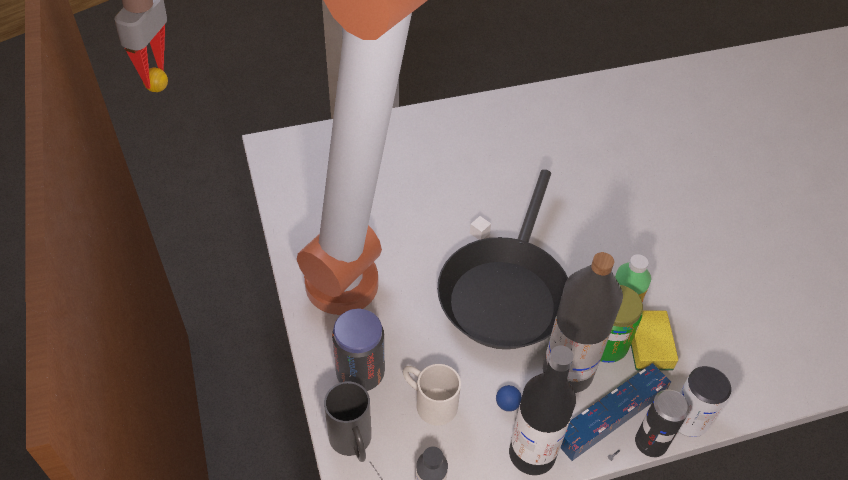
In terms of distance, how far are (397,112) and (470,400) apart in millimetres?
712

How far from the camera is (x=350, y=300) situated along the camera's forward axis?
1.469 meters

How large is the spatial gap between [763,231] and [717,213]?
0.093 m

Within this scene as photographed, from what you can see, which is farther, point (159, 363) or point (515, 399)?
point (159, 363)

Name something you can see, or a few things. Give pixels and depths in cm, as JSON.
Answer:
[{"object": "mug", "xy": [436, 388], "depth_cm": 139.9}, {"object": "ball", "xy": [508, 398], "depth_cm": 135.1}]

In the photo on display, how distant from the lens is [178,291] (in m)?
2.369

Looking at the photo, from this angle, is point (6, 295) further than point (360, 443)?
Yes

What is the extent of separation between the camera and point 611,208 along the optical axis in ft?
5.473

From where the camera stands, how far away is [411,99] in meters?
2.903

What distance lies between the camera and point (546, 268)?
1.538 meters

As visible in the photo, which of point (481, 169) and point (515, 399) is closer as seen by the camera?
point (515, 399)

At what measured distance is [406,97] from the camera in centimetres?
290.9

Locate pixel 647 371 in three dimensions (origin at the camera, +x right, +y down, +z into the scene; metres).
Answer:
(0.372, 0.219, 1.389)

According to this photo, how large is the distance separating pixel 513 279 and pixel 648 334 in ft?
0.858

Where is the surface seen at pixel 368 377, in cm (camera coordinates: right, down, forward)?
(-9.0, 22.4, 135.7)

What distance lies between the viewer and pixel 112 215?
1.416m

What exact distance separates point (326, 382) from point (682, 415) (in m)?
0.573

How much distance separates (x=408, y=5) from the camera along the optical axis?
92.6cm
